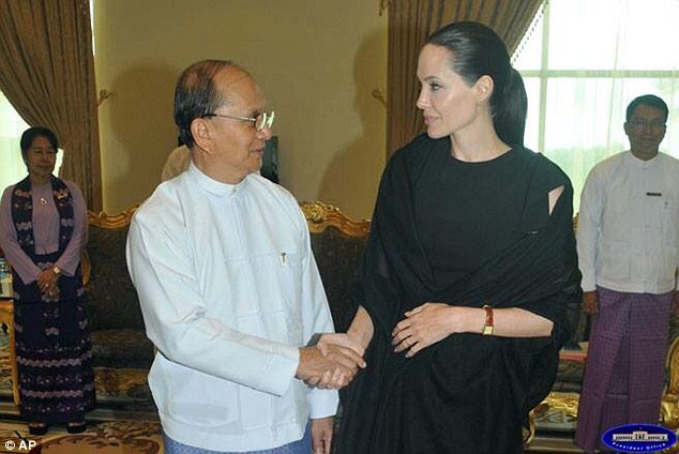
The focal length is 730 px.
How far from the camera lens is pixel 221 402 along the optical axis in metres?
1.61

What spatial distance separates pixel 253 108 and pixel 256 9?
5.14 m

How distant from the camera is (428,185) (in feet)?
5.25

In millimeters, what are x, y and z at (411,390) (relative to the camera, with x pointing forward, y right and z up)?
(1579, 156, -352)

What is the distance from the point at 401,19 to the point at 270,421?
16.5 feet

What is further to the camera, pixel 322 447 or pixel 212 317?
pixel 322 447

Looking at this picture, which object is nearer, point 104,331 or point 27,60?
point 104,331

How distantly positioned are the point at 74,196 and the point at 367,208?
315cm

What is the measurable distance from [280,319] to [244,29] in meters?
5.26

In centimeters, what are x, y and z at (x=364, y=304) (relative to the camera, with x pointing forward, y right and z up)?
(166, 6, -18)

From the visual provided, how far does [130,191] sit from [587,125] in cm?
413

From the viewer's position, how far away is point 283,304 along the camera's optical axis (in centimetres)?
167

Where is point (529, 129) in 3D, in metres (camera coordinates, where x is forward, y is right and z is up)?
(6.18, 1.60, 0.83)

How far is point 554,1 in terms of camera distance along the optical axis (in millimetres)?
5965

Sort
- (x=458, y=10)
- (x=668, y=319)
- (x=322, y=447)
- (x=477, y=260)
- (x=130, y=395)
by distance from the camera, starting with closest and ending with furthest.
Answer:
(x=477, y=260)
(x=322, y=447)
(x=668, y=319)
(x=130, y=395)
(x=458, y=10)

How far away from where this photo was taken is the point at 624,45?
5.86m

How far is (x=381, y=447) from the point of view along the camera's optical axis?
1599 mm

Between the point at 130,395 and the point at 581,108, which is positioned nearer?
the point at 130,395

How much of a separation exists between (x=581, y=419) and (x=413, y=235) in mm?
2608

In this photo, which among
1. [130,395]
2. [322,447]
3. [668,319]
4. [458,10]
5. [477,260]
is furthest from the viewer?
[458,10]

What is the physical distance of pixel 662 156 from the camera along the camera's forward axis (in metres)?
3.61

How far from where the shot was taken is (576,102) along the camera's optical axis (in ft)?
19.8

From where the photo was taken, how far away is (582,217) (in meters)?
3.66
